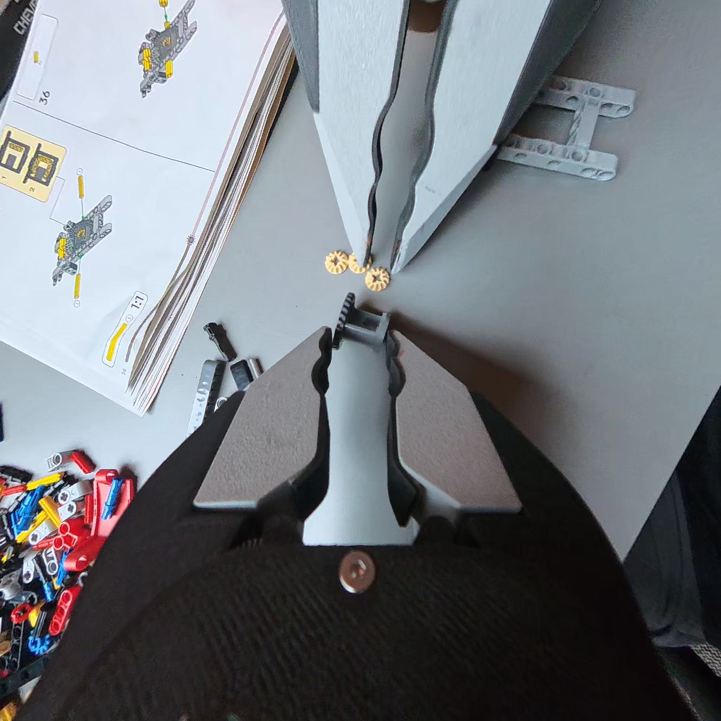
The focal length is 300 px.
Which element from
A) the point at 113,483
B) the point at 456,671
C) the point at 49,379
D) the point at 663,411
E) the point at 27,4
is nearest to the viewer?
the point at 456,671

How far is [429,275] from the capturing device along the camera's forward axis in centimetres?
15.8

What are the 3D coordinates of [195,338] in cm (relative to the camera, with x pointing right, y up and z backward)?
(-9.7, 1.3, -17.8)

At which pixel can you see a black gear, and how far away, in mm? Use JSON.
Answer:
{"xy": [360, 326], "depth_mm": 151}

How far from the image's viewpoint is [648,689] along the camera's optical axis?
4.1 centimetres

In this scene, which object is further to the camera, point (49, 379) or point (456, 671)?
point (49, 379)

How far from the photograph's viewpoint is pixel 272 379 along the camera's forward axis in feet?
0.33

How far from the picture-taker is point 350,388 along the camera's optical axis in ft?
0.52

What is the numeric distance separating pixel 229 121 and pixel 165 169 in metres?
0.05

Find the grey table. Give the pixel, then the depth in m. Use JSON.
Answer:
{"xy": [545, 311], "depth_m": 0.146}

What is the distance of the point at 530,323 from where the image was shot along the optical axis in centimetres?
14.7

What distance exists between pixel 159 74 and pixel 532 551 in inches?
11.93

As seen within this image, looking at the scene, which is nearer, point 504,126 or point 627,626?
point 627,626

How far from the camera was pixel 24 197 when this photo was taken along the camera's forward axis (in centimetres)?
20.8

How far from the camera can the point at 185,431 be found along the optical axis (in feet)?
0.57

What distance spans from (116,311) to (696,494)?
399 millimetres

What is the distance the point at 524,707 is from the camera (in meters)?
0.04

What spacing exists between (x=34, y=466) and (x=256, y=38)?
0.944 feet

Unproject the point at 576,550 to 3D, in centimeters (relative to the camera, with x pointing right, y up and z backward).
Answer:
(4.0, -3.5, -5.6)
